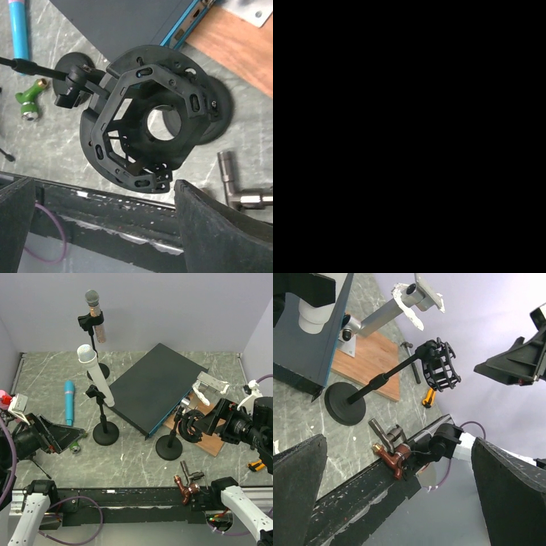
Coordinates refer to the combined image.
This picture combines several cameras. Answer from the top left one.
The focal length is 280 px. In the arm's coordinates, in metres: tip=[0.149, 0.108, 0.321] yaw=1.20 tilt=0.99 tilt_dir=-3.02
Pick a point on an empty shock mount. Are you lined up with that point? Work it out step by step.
Empty shock mount: pixel (145, 132)
Where the gripper would land if it went straight down: (148, 172)
Offset right in the image ≈ -0.028 m
Offset up in the image ≈ 0.028 m
Image right, in the arm's axes = (cos(yaw), sin(yaw)) = (cos(1.20), sin(1.20)) = (0.362, 0.932)
Image up, in the arm's axes = (-sin(yaw), cos(yaw)) = (-0.932, 0.362)
Move = offset right × image right + offset up × image up = -0.028 × (0.362, 0.932) + 0.028 × (-0.932, 0.362) = (-0.036, -0.016) m
Target = tip + move = (0.149, 0.108) + (-0.036, -0.016) = (0.113, 0.092) m
Distance to move = √((-0.036)² + (-0.016)²) = 0.039 m
Lined up (within 0.02 m)? 0.039 ≥ 0.02, so no
